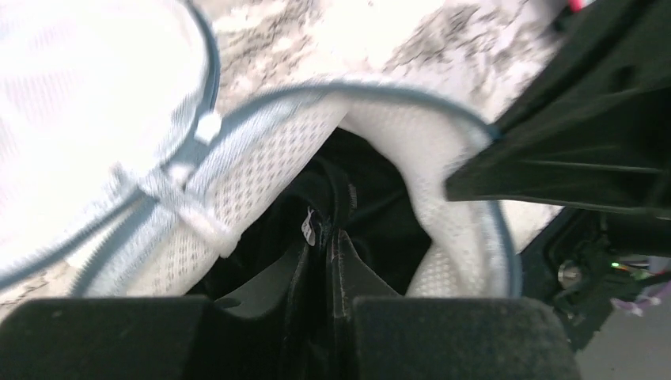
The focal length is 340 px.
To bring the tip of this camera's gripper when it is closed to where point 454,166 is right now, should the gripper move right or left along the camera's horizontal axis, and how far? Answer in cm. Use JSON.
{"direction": "right", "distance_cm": 6.2}

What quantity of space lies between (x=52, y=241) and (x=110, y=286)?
4.1cm

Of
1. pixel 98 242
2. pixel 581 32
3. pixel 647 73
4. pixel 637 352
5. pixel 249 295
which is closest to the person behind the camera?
pixel 249 295

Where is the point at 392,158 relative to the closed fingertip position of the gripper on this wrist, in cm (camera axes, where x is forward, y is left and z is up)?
(3.0, -3.5, 3.7)

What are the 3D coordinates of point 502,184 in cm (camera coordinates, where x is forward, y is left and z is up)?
(15.5, -7.4, 0.5)

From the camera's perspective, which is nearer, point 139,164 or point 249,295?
point 249,295

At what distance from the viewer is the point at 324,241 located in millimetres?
126

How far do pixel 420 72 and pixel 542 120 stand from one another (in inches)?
6.32

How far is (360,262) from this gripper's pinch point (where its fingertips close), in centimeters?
4.9

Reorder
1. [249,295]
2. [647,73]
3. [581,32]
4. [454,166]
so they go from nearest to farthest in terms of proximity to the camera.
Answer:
[249,295]
[647,73]
[581,32]
[454,166]

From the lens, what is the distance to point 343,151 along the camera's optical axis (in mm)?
215

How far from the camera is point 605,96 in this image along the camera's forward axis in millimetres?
111

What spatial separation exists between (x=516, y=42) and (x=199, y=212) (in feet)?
1.037

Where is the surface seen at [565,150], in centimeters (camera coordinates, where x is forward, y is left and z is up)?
(13.9, -9.3, 1.8)

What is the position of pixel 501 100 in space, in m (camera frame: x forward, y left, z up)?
(0.307, -0.147, 0.085)

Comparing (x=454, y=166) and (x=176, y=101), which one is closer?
(x=454, y=166)

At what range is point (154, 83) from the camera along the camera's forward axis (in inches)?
7.78

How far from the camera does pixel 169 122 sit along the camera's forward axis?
0.655 ft

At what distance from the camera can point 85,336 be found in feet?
0.103

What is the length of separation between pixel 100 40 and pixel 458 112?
0.641ft

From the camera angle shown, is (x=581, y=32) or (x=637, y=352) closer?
(x=581, y=32)

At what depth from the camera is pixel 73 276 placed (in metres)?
0.185

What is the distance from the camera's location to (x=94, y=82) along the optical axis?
0.614ft

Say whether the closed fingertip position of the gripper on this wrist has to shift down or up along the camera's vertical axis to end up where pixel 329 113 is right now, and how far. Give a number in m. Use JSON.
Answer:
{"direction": "up", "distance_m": 0.058}

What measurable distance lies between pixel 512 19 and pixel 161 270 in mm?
354

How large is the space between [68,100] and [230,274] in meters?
0.129

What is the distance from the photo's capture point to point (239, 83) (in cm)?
21.7
